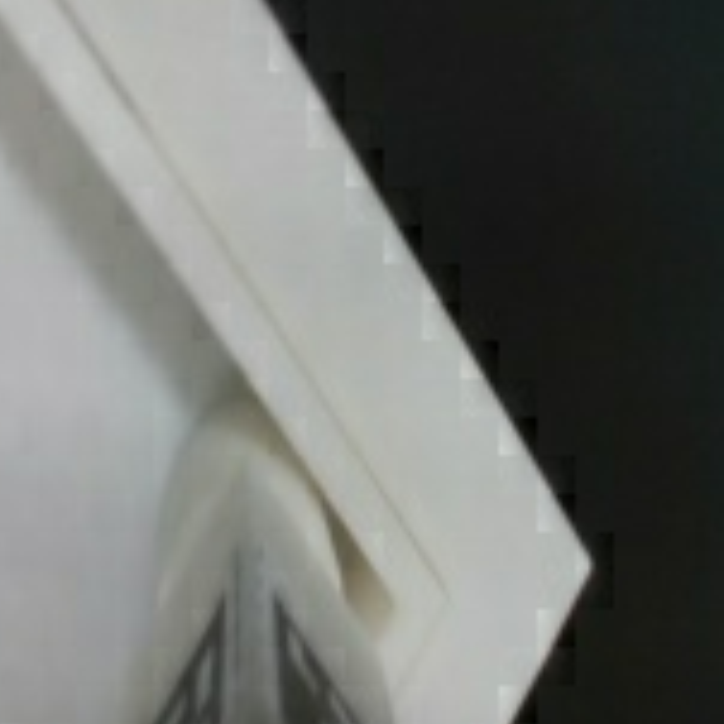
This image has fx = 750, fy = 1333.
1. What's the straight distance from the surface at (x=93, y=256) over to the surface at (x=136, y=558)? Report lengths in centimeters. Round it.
~4 cm.
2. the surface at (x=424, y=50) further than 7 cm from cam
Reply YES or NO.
YES.
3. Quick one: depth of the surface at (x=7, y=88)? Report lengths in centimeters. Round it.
~13 cm.
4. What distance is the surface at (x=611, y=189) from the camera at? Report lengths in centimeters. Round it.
~16 cm.
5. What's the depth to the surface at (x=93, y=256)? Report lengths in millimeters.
~142 mm.
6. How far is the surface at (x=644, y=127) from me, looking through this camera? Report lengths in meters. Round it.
~0.16 m.
